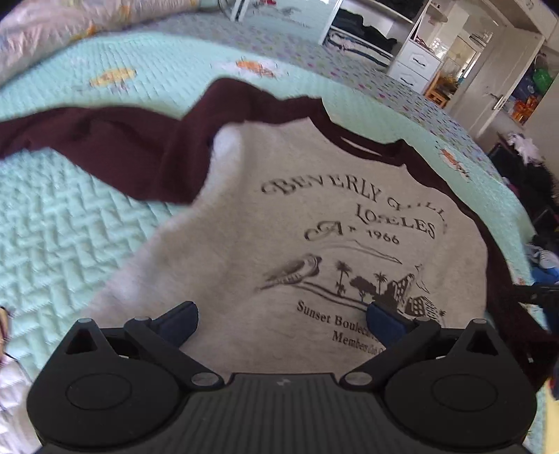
**Would you say the surface at (349,101) sits under 400 mm away from the camera? Format: JSON**
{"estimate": false}

**What's the z-distance of the surface at (368,90) from the camera, in mm? Roughly is fine. Format: JSON**
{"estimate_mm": 699}

**how far between the surface at (213,185) and the surface at (193,220)
Use mm. Roughly is fine. Format: JSON**
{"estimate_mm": 37}

**The surface at (213,185) closer than 90 mm to the lens? Format: JSON**
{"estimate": false}

**What depth would a depth sensor at the camera report for the surface at (118,338), in mm? Roughly is fine. Format: JSON**
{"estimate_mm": 76}

**Need depth of the surface at (473,328) from the camera. Use mm. Roughly is fine. Format: JSON**
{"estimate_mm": 70}

**Compute the depth of the surface at (193,220) in camera coordinates. Use mm. Roughly is fine. Format: JSON**
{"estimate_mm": 175}

